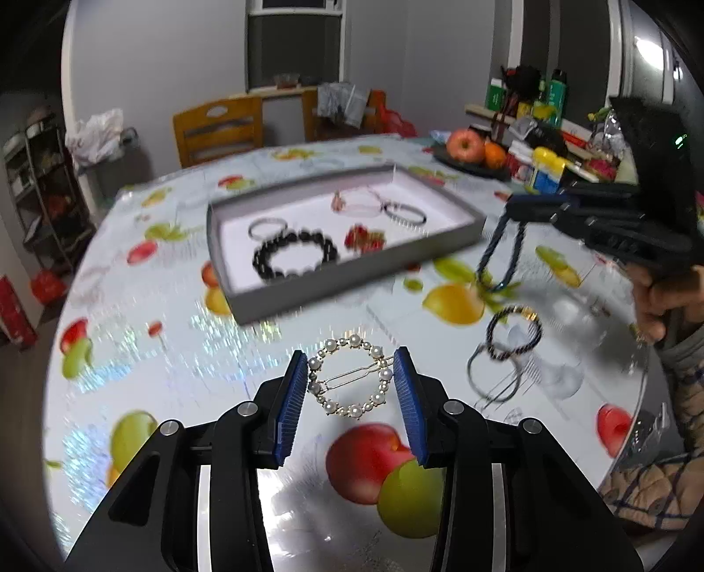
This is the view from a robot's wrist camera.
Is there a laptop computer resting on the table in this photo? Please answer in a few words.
No, there is not.
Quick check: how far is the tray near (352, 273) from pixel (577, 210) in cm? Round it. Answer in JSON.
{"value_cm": 19}
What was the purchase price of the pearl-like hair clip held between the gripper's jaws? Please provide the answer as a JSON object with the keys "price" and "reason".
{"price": null, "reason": "The price cannot be determined from the photo."}
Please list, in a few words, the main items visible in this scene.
Table, fruit-patterned tablecloth, shallow box, bracelets, hair clip, grippers, chairs, fruit, window
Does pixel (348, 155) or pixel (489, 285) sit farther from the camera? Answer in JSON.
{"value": "pixel (348, 155)"}
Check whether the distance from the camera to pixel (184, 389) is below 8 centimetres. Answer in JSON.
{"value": false}
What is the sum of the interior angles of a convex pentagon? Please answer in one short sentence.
The interior angles of a convex pentagon sum to 540 degrees.
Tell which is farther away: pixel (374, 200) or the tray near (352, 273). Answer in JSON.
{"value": "pixel (374, 200)"}
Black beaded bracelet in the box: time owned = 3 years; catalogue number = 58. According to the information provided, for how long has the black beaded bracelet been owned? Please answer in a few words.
3 years
